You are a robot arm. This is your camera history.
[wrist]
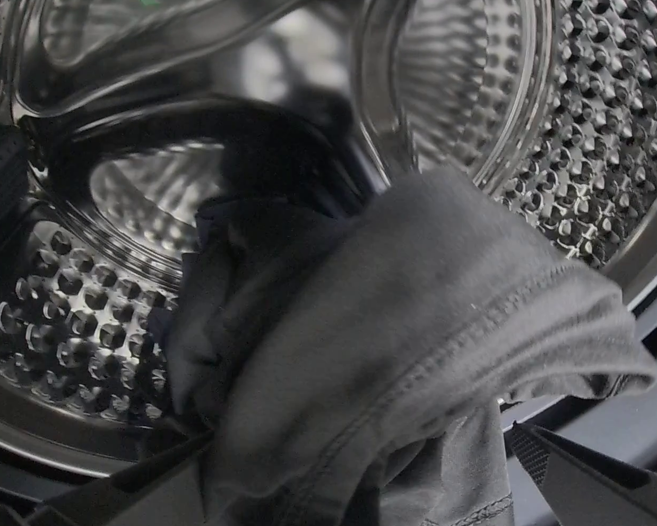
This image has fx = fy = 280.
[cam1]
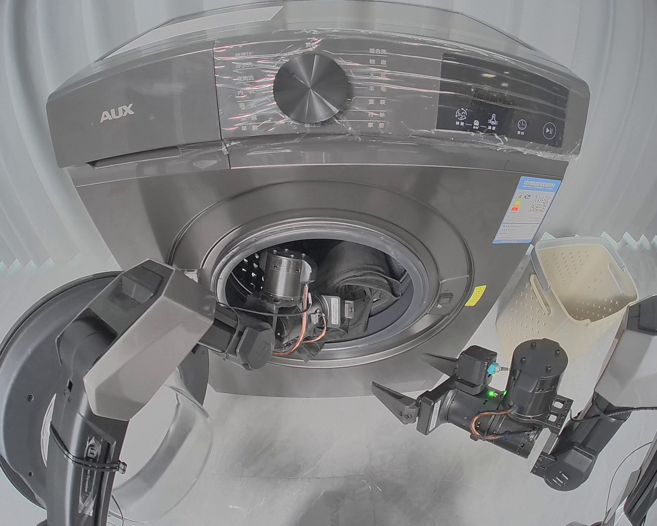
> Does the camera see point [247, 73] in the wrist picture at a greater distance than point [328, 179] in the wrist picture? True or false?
False
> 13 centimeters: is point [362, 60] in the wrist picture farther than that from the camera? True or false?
True
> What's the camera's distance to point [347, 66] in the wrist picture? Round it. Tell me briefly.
Roughly 18 centimeters from the viewpoint.
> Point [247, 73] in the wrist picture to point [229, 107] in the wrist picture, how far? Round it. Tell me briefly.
I'd say 3 centimeters.
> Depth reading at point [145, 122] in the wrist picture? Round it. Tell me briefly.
Depth: 19 centimeters.
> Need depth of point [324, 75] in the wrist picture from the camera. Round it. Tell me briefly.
18 centimeters from the camera.
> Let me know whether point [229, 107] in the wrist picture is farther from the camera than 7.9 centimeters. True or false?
True
